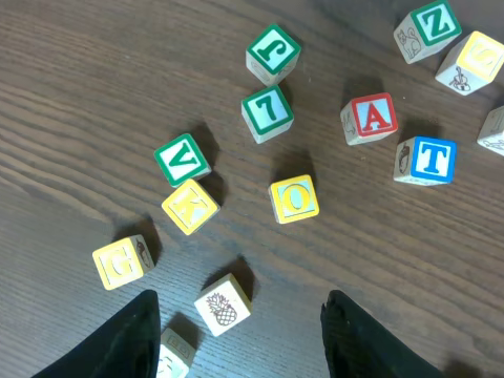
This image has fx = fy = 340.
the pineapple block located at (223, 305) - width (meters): 0.034
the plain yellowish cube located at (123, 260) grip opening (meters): 0.037
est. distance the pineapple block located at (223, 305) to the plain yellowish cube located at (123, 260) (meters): 0.078
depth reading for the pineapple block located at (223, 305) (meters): 0.240
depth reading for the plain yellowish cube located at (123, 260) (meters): 0.243
